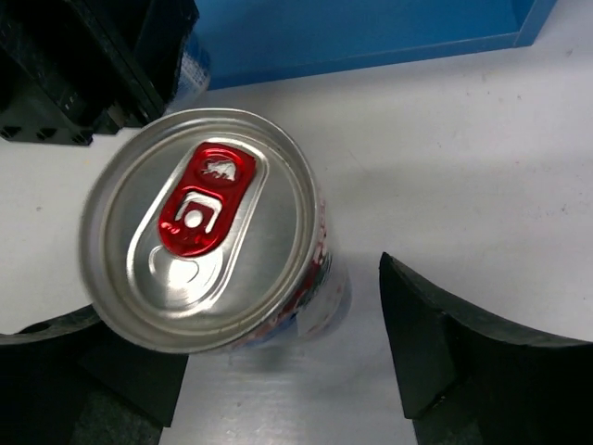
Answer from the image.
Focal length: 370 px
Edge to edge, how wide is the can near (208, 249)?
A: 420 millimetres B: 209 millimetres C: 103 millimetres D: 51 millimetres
D
